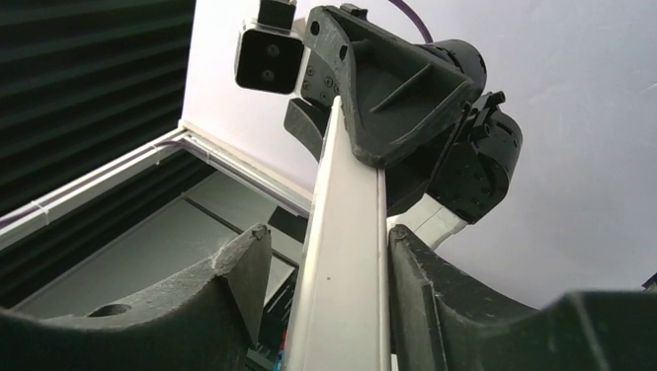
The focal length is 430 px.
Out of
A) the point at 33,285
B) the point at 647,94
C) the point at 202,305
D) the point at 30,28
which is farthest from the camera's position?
the point at 33,285

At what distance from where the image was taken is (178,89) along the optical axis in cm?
373.6

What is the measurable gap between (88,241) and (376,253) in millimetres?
3960

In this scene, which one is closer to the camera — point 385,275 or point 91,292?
point 385,275

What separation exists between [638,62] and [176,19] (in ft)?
10.84

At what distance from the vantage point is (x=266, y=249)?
5.66 inches

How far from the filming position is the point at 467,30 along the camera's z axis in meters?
0.62

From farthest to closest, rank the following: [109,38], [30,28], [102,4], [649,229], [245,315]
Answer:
[109,38]
[102,4]
[30,28]
[649,229]
[245,315]

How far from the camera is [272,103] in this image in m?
0.84

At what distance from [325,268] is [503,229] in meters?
0.70

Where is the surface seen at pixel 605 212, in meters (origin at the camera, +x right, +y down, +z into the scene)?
(0.437, 0.043, 0.651)

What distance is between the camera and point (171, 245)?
12.432ft

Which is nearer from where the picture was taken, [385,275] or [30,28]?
[385,275]

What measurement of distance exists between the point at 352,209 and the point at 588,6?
1.869 feet

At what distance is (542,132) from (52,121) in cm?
303.6

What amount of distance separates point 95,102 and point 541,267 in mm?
3123

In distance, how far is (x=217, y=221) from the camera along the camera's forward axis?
13.079 ft

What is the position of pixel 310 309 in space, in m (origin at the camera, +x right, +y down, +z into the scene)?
(-0.004, 0.031, 0.109)

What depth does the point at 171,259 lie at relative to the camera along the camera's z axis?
3.70 m

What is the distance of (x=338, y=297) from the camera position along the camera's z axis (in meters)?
0.11

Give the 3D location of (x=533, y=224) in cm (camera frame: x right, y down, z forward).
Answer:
(34.9, 6.7, 71.2)

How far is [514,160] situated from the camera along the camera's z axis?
1.065 feet

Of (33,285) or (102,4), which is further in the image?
(33,285)
